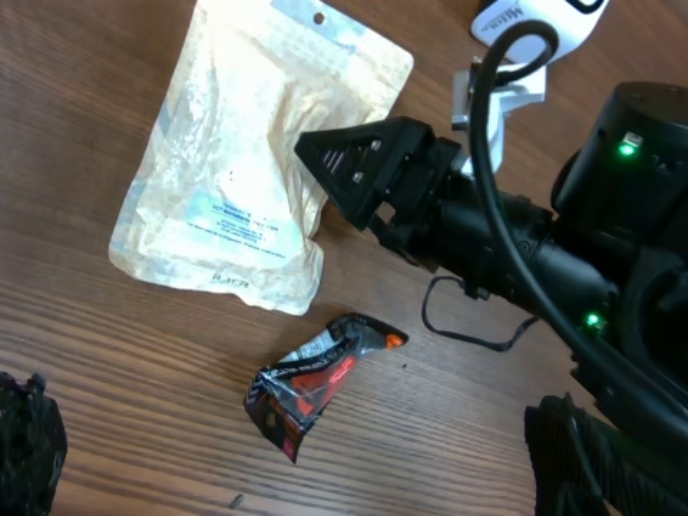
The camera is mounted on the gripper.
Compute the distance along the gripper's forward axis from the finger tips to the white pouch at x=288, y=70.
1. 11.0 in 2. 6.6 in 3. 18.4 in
1. 11.0 in

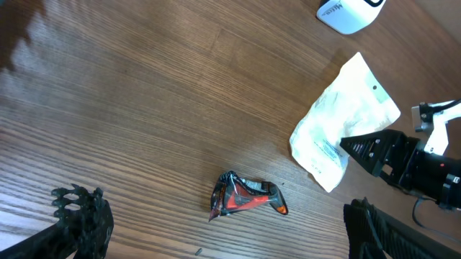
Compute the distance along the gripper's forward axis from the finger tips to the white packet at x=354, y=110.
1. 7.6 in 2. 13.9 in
2. 13.9 in

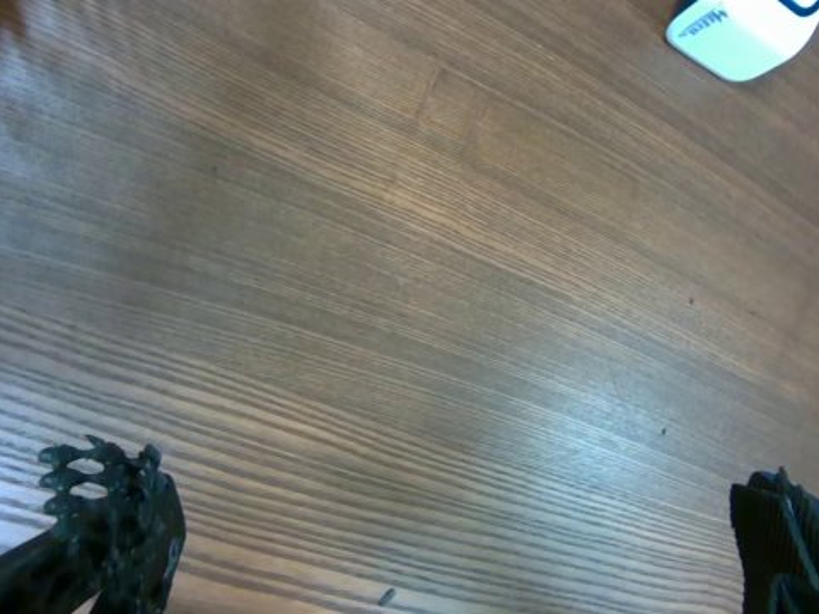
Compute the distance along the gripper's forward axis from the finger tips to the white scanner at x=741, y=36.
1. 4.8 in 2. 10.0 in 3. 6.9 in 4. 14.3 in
4. 14.3 in

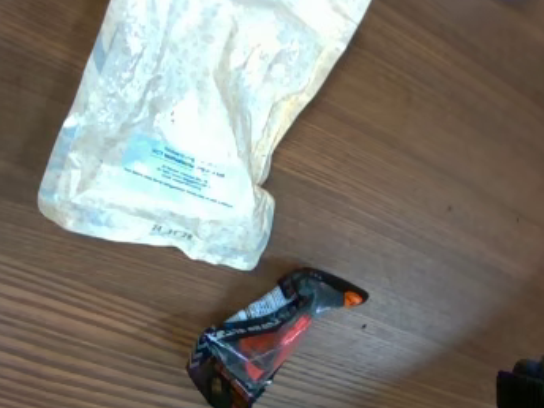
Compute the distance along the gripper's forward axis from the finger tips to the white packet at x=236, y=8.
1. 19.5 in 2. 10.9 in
2. 10.9 in

